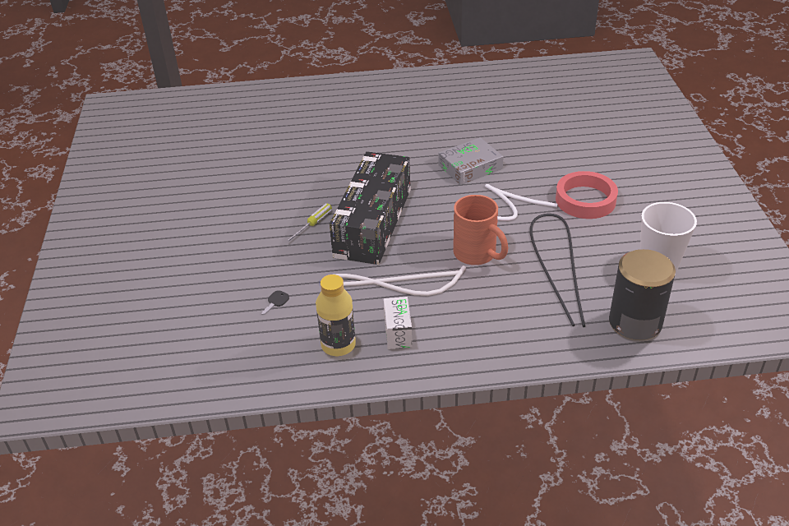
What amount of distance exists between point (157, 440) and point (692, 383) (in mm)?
1341

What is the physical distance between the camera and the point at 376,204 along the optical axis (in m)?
1.366

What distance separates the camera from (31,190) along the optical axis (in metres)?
2.956

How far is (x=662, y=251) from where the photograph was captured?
1.270 meters

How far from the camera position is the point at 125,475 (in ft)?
6.854

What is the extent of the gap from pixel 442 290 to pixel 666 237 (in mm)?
328

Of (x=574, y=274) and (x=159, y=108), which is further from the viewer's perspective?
(x=159, y=108)

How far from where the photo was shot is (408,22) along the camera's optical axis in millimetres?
3780

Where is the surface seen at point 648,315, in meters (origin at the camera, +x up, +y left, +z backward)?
(-0.070, -0.342, -1.192)

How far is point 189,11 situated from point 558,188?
290.6cm

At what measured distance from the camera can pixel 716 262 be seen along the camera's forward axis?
4.414 feet

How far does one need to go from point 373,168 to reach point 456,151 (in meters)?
0.179

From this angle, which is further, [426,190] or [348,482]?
[348,482]

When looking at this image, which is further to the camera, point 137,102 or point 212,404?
point 137,102

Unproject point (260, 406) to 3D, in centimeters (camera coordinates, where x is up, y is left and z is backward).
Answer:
(-18.8, 17.5, -116.3)

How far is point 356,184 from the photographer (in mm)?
1406

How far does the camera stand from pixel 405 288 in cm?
131.4
